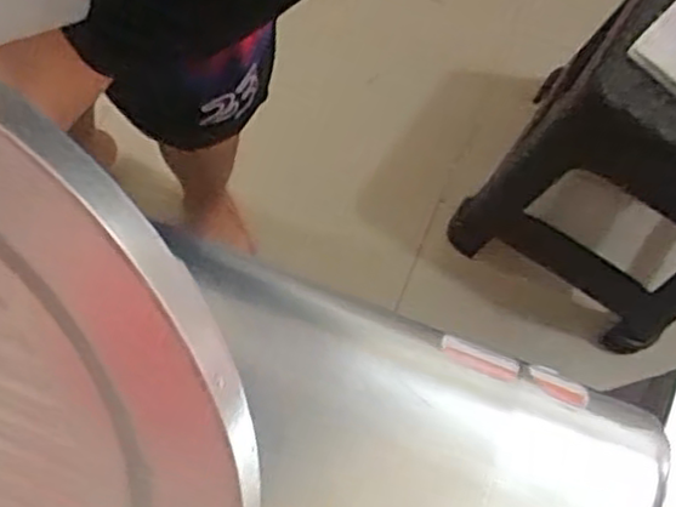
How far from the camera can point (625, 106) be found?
96.4cm

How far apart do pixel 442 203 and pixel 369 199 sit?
5.14 inches

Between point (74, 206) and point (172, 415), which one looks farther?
point (172, 415)

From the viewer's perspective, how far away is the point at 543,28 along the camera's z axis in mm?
1470

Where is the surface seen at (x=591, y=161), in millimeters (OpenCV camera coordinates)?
(306, -111, 999)

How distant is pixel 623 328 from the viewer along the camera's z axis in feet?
4.518

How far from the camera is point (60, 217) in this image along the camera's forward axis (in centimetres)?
23.8

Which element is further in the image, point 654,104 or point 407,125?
point 407,125

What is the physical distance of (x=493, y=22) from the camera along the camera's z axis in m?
1.494

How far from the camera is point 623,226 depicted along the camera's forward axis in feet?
4.997

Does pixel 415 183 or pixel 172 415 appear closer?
pixel 172 415

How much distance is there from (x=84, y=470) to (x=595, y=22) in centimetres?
136.7

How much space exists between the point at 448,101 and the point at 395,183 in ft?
0.590

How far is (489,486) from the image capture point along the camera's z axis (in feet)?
1.205

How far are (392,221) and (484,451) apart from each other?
1.082 metres

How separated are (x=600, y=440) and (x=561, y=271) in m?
1.084

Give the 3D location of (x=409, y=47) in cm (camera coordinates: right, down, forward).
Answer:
(13.2, -38.4, 152.9)

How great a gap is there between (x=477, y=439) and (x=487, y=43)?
4.009 ft

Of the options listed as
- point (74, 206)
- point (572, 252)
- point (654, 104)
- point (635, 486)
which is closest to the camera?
point (74, 206)

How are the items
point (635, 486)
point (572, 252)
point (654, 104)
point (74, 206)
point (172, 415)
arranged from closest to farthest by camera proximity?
point (74, 206) → point (172, 415) → point (635, 486) → point (654, 104) → point (572, 252)

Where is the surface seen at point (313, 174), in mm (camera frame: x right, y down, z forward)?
(-46, -148, 1508)

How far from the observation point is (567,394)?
1.289ft

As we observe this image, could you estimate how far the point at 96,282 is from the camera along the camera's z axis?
0.246 metres
